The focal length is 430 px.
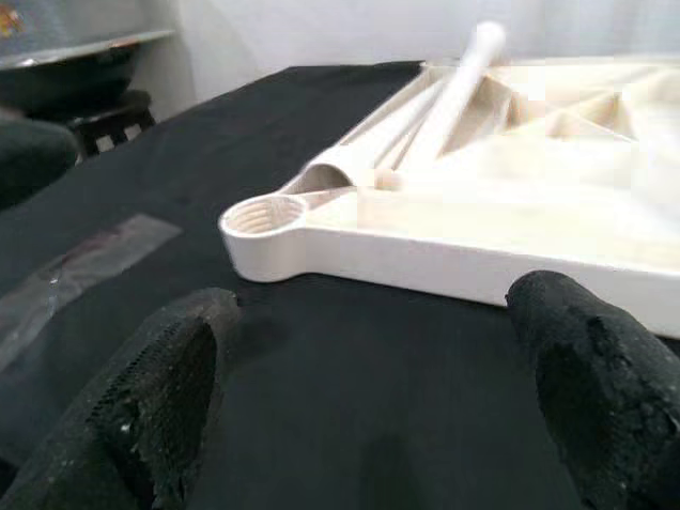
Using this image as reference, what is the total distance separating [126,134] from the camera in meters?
0.954

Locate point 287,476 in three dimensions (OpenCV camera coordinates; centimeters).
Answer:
(-2.0, 8.2, 16.2)

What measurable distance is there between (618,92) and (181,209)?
402mm

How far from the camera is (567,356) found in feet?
0.246

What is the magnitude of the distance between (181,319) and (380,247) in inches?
6.29

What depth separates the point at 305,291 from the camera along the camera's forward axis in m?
0.247

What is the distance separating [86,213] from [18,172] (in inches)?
10.49

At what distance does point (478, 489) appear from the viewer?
0.486 feet

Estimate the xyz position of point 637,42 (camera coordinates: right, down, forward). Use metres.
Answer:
(0.436, -0.311, 0.634)

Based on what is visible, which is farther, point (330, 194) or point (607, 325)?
point (330, 194)

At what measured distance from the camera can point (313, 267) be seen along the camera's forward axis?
256 mm

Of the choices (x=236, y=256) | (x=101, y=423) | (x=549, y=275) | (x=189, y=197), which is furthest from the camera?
(x=189, y=197)

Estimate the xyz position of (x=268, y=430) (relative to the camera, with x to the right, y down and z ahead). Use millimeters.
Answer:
(-29, 72, 179)

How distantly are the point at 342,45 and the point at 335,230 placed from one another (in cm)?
71.5

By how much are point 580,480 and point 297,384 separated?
137 mm

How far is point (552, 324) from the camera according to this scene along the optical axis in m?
0.081

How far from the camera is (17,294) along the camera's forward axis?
0.284 m

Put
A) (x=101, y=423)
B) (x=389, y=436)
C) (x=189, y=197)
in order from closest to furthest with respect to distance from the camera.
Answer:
(x=101, y=423) < (x=389, y=436) < (x=189, y=197)

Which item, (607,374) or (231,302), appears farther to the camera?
(231,302)

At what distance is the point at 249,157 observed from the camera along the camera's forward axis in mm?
446

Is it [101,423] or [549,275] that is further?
[549,275]

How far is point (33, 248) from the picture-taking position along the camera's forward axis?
0.333m

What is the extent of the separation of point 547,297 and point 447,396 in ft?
0.349
